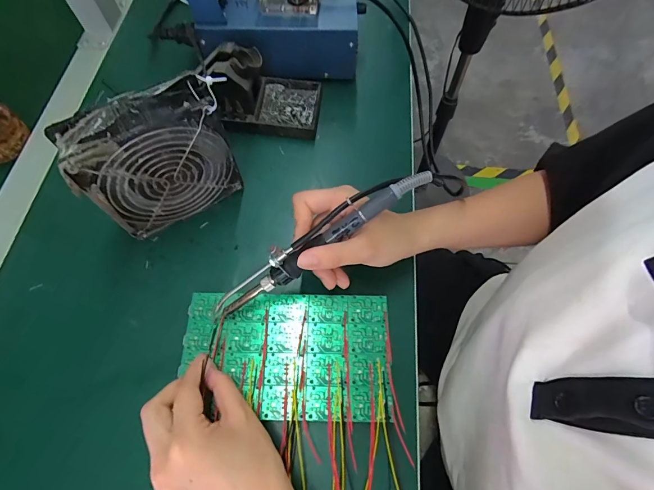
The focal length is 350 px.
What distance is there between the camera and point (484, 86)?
5.316 feet

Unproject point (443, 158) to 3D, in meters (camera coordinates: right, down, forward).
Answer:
(0.440, -0.326, 1.331)

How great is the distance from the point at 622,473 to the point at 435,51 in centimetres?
172.1

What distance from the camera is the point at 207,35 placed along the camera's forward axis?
0.386 meters

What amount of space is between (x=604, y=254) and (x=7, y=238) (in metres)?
0.526

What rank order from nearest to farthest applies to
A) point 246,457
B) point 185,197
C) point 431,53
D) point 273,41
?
point 246,457 < point 185,197 < point 273,41 < point 431,53

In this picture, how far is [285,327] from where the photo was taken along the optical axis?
0.306 metres

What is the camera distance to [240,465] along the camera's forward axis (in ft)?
0.735

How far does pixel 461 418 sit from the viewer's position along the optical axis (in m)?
0.320

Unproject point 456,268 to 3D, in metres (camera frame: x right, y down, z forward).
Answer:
(0.177, 0.033, 0.482)

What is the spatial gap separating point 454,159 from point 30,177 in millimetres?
1275

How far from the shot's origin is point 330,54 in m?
0.411

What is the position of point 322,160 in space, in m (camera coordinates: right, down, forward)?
(-0.005, -0.096, 0.404)

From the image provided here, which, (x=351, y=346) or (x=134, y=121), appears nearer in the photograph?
(x=134, y=121)

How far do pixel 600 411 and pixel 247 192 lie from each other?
0.329 meters

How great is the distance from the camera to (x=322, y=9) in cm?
39.8

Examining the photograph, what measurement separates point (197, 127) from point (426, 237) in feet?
0.706

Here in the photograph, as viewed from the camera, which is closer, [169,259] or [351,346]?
[351,346]

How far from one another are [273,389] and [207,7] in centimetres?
38.2

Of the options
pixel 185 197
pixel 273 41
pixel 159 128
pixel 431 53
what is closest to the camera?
pixel 159 128

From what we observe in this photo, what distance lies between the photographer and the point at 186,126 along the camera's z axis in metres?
0.276

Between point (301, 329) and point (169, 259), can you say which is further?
point (169, 259)

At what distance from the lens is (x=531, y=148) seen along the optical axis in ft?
4.509
